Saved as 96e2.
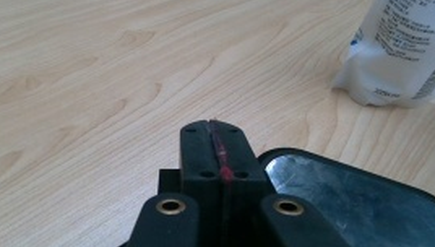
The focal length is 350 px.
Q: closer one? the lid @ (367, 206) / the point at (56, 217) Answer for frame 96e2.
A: the lid @ (367, 206)
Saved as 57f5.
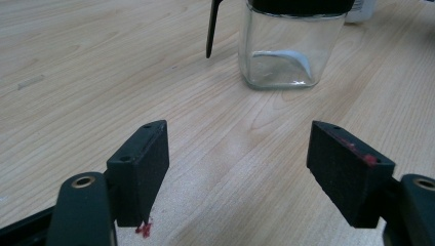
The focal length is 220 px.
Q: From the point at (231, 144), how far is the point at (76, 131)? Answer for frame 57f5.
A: approx. 114 mm
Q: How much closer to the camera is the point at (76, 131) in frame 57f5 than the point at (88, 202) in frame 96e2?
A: 33 mm
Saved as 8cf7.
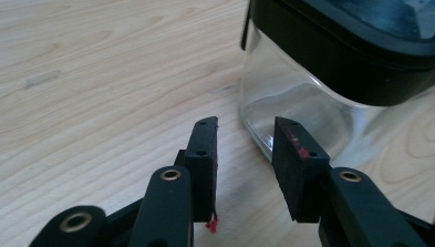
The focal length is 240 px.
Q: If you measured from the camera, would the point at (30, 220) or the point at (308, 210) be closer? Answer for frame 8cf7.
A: the point at (308, 210)
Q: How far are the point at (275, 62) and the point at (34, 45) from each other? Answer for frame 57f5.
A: approx. 265 mm
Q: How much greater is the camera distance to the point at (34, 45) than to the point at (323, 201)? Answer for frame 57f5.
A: approx. 120 mm
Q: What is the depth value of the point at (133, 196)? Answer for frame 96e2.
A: approx. 204 mm
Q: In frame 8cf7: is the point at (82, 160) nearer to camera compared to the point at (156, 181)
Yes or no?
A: no
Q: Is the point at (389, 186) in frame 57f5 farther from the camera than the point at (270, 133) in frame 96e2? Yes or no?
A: no
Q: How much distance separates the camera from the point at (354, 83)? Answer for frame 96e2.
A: approx. 302 mm
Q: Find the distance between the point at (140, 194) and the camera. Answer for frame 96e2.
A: approx. 206 mm
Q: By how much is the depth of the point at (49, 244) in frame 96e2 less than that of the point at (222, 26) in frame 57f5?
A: 120 mm
